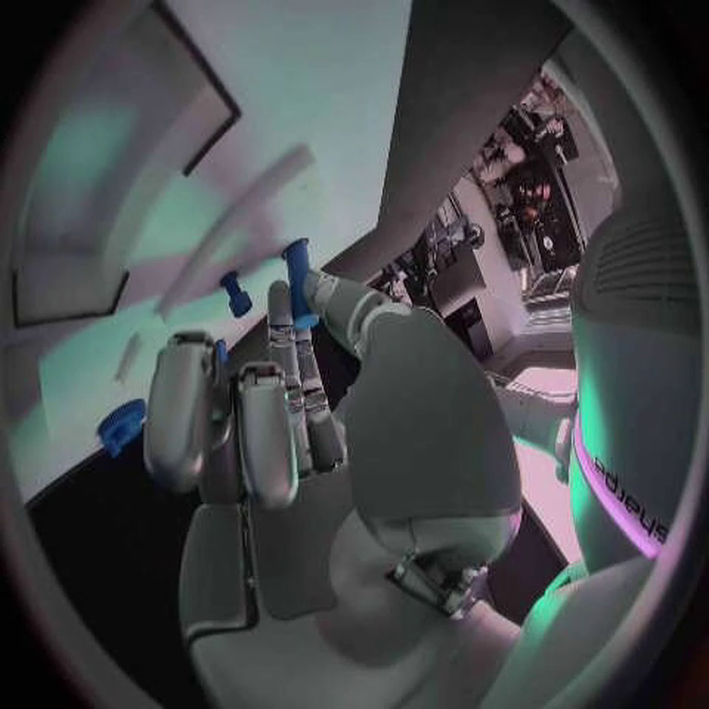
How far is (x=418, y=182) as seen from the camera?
0.182 meters

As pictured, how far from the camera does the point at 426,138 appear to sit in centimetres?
11.2

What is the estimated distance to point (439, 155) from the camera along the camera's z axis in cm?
14.7

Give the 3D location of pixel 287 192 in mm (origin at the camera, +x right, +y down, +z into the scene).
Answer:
(-32, -65, 85)

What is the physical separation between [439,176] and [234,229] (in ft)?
0.784

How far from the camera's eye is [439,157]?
14.9cm

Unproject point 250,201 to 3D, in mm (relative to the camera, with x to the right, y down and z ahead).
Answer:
(-44, -54, 71)

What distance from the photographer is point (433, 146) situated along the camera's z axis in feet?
0.419

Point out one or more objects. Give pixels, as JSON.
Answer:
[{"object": "small blue peg", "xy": [296, 276]}]

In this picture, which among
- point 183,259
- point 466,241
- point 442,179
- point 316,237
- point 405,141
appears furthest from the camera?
point 466,241

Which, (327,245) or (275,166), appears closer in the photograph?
(275,166)

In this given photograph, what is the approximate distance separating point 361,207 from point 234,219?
0.119 metres

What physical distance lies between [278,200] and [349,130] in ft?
0.148

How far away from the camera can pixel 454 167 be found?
18.6cm

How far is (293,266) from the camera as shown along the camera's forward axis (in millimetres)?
124

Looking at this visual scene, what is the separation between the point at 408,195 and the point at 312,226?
0.143 metres

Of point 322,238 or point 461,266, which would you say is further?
point 461,266

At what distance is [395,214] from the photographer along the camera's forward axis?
0.238 m
